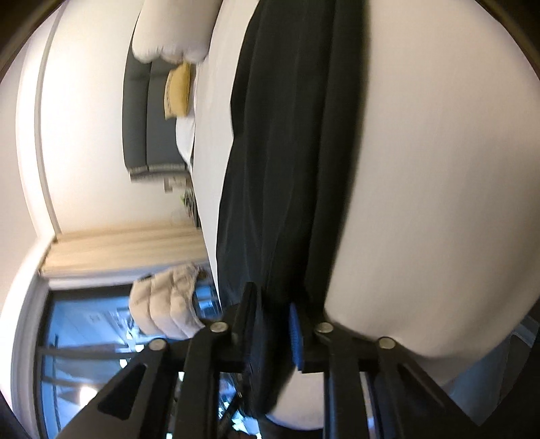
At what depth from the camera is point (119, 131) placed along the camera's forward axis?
1521mm

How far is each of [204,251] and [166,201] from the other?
807 mm

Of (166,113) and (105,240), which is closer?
(166,113)

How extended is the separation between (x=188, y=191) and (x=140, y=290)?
123.1 centimetres

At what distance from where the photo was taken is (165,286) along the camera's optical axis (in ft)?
4.180

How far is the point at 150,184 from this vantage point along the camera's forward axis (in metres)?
1.970

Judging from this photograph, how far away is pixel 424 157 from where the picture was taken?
4.9 centimetres

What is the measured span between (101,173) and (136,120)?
2.442 feet

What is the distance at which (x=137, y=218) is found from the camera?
208.8 centimetres

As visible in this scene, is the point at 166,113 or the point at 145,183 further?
the point at 145,183

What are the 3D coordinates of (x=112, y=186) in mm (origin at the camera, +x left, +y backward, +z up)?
(1774, -1774, 553)

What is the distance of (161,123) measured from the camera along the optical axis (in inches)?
61.52

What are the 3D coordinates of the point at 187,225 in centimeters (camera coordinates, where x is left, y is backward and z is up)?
(93.0, -218.0, 11.7)

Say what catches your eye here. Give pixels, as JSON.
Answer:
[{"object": "sheet", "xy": [439, 169]}, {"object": "dark fabric", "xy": [287, 135]}]

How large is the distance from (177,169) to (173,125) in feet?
1.486

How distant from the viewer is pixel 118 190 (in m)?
1.834

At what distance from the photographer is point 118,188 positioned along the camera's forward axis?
1.819 m

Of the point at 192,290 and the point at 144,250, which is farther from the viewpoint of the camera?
the point at 144,250
